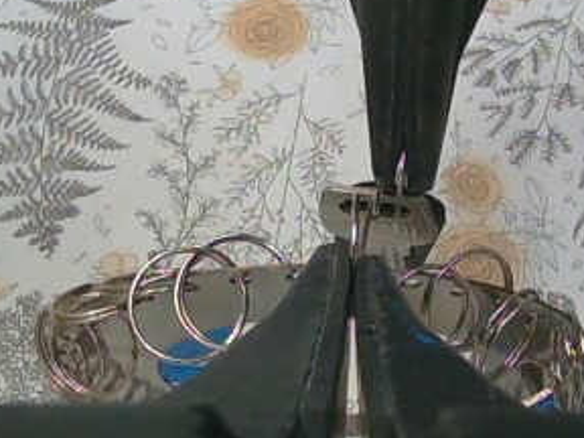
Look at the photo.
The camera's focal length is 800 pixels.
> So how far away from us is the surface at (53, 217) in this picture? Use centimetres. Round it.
37 cm
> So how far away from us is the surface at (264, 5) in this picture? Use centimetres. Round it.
44 cm
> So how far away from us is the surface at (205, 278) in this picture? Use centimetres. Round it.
16 cm
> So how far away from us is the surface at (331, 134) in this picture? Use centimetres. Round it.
39 cm
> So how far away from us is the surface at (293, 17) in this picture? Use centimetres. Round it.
43 cm
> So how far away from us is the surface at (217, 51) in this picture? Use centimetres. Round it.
42 cm
